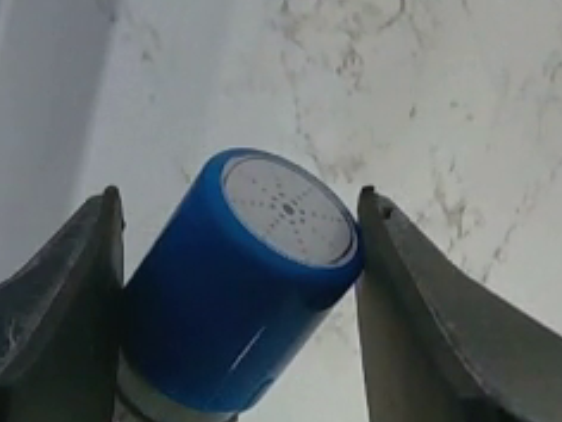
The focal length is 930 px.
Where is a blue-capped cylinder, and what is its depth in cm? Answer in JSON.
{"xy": [260, 249], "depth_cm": 12.1}
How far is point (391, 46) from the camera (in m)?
0.278
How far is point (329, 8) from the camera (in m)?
0.275
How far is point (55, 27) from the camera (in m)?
0.269
